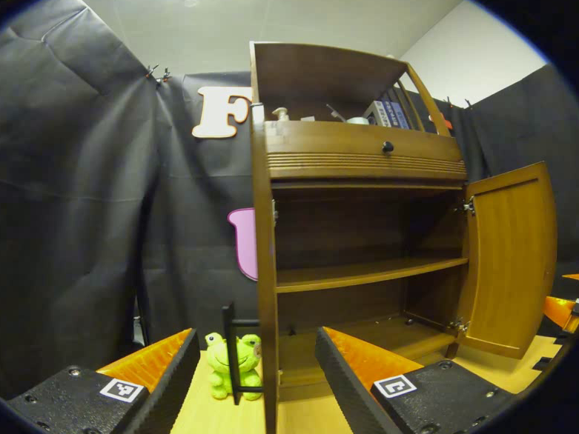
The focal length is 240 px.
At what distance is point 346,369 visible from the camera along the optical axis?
0.091m

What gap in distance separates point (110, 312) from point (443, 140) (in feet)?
3.255

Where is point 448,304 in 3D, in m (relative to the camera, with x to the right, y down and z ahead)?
(0.517, 0.299, 0.575)

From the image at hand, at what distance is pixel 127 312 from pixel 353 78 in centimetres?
114.3

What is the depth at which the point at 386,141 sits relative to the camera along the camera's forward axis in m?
0.492

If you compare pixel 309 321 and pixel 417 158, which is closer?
pixel 417 158

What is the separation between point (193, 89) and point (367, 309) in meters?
1.254

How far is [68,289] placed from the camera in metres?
0.300

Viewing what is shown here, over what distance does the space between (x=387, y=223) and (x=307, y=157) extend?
1.756 feet

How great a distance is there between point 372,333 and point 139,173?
3.164ft

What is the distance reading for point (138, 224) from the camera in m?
0.555

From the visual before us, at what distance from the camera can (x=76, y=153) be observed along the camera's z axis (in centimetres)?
37.4

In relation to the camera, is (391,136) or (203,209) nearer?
(391,136)

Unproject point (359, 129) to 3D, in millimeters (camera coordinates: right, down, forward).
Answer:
(163, -221, 489)

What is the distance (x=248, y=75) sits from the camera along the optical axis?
89.7 cm

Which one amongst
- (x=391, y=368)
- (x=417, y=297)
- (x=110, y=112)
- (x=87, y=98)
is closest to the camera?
(x=391, y=368)

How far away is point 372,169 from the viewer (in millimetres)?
470

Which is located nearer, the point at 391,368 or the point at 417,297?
the point at 391,368

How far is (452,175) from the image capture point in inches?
19.96

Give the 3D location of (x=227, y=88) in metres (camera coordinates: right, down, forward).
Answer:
(-0.245, -0.639, 0.865)

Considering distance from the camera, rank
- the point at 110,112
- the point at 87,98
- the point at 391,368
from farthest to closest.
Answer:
1. the point at 110,112
2. the point at 87,98
3. the point at 391,368

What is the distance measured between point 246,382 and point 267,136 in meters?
0.649

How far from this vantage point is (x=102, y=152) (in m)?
0.461
